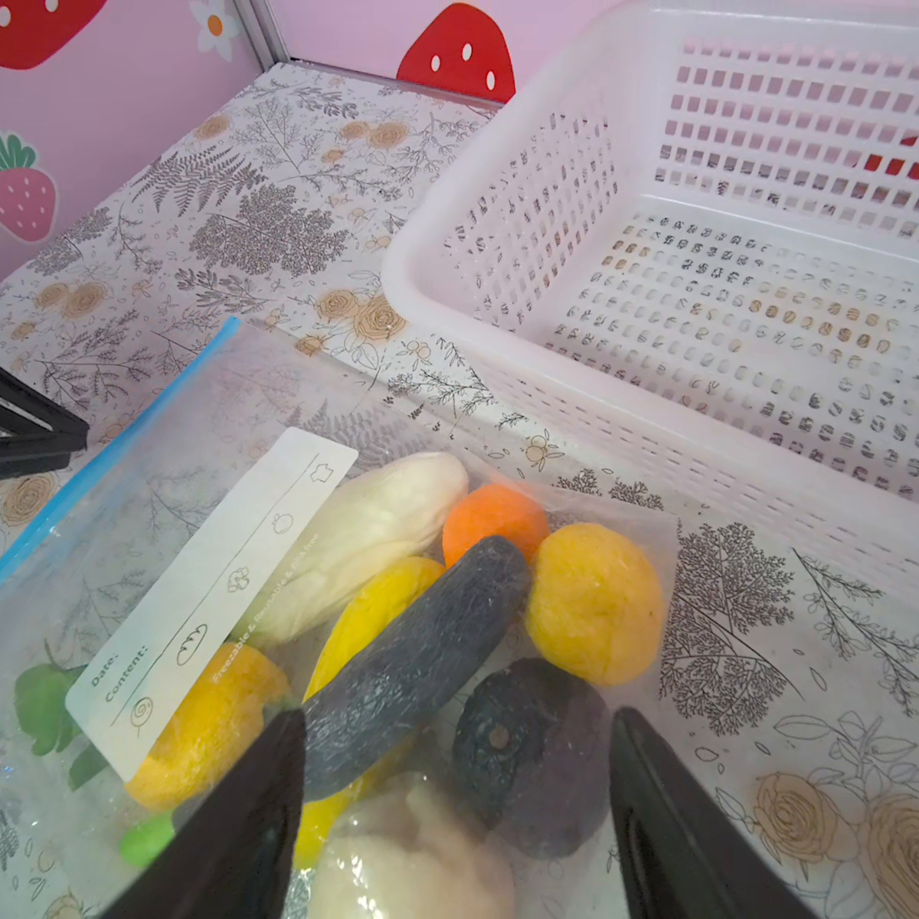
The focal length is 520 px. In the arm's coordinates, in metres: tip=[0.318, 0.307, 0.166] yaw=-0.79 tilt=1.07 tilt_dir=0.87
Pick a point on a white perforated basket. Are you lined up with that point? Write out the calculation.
White perforated basket: pixel (814, 256)
Going straight down, the gripper lands at: (497, 774)
Error right in the picture ≈ 0.207 m
Error up in the picture ≈ 0.258 m
Picture right, in the arm's axes = (cos(yaw), sin(yaw)) = (cos(-0.79), sin(-0.79)) = (0.704, -0.710)
Picture up, in the arm's axes = (-sin(yaw), cos(yaw)) = (0.710, 0.704)
Move = error right · picture right + error up · picture up = 0.207 · (0.704, -0.710) + 0.258 · (0.710, 0.704) = (0.329, 0.035) m
Target = tip + move = (0.318, 0.307) + (0.329, 0.035) = (0.647, 0.342) m
Length of the move = √(0.329² + 0.035²) = 0.331 m
Lined up (within 0.02 m)? 0.331 ≥ 0.02, so no
